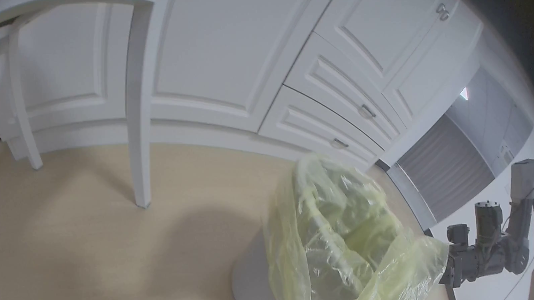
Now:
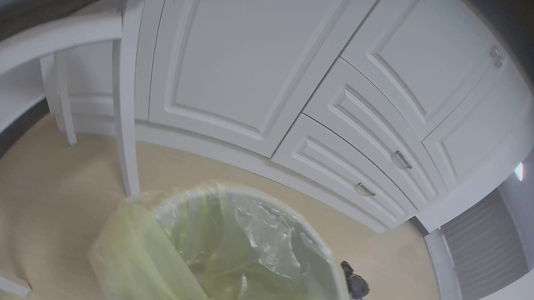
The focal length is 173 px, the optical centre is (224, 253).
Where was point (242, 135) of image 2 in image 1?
[229, 115]
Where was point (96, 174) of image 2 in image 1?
[85, 190]
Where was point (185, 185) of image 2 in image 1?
[189, 176]
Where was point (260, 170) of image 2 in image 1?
[247, 146]
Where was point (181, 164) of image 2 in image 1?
[173, 157]
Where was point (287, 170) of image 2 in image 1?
[272, 141]
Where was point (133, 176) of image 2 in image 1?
[148, 174]
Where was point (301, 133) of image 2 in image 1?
[283, 103]
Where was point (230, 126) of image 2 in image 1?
[217, 107]
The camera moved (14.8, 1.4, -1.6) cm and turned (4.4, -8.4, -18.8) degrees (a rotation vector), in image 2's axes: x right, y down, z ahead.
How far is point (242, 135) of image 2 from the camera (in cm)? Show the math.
Match in image 1: (229, 115)
Lens distortion: too large to triangulate
Depth by eye ≈ 45.2 cm
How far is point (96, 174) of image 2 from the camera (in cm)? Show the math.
Match in image 1: (85, 190)
Lens distortion: too large to triangulate
Depth by eye ≈ 39.2 cm
